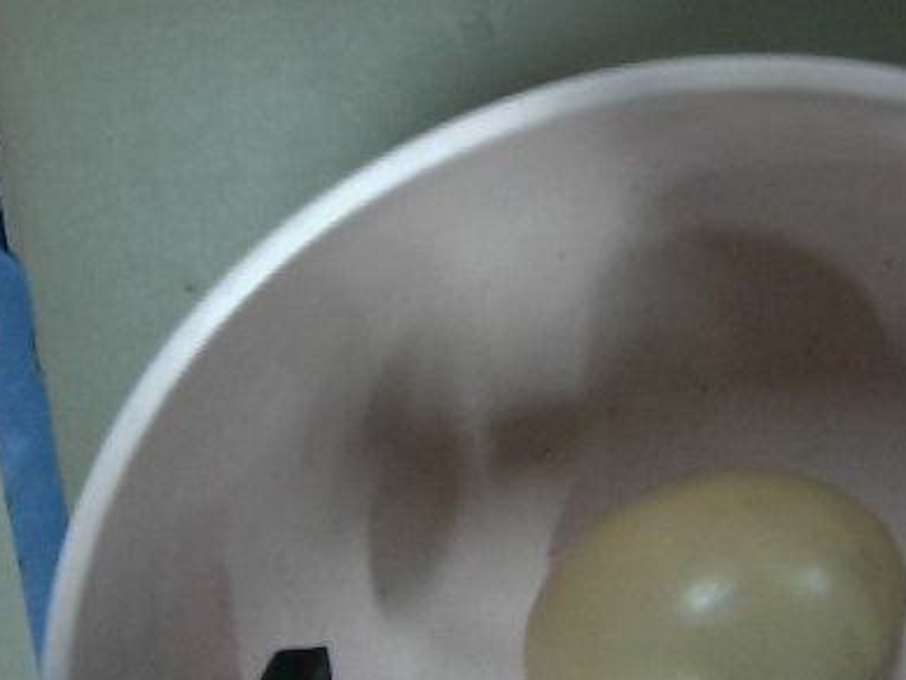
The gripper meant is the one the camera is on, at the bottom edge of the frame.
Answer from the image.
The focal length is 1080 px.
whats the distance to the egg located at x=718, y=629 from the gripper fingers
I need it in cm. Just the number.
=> 1.6
